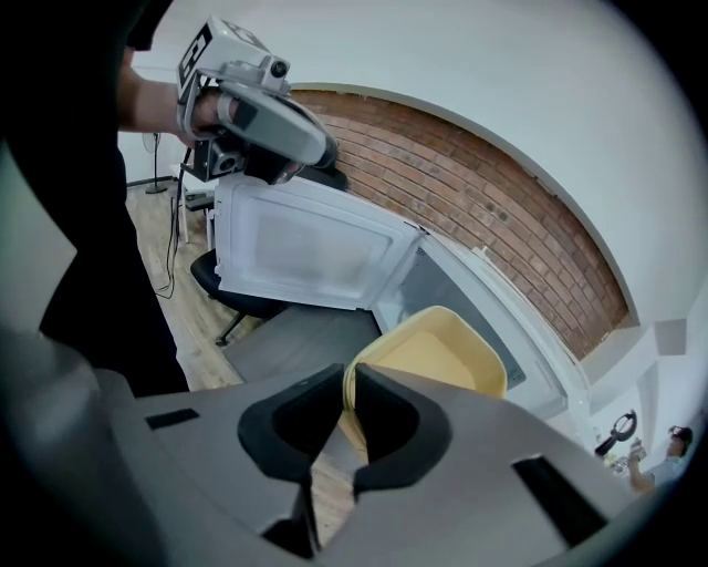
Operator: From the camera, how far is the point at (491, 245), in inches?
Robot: around 23.9 in
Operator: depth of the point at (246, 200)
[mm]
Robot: around 209 mm
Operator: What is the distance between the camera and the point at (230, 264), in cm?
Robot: around 26.1 cm
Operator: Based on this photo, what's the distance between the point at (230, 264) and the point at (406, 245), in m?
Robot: around 0.335 m
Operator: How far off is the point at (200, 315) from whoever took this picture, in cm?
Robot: around 85.2 cm
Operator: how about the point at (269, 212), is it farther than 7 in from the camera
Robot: yes
